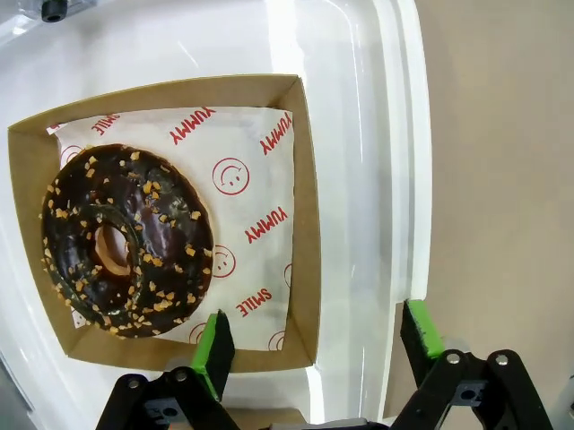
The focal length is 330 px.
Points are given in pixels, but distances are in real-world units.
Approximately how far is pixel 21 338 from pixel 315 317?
0.215 metres

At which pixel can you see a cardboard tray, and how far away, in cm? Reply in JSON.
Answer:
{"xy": [305, 206], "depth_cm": 14.1}

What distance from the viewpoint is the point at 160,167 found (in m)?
0.127

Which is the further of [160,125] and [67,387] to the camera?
[67,387]

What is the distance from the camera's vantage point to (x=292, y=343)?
0.158 metres

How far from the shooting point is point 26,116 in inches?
5.30

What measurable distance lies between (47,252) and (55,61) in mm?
96

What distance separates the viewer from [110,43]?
4.81 inches

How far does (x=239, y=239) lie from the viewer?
159mm

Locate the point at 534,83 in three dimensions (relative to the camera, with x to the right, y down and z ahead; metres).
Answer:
(0.158, -0.086, 0.150)

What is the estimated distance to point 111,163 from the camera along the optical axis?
4.86 inches

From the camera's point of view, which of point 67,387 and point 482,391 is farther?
point 67,387

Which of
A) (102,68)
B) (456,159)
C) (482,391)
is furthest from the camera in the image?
(456,159)

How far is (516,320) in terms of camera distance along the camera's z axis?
0.195 metres

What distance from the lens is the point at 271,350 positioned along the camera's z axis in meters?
0.157

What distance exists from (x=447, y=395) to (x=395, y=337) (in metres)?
0.117

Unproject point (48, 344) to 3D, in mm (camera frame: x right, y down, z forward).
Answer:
(-168, 90, 175)

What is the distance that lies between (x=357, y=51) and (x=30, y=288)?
0.238 m
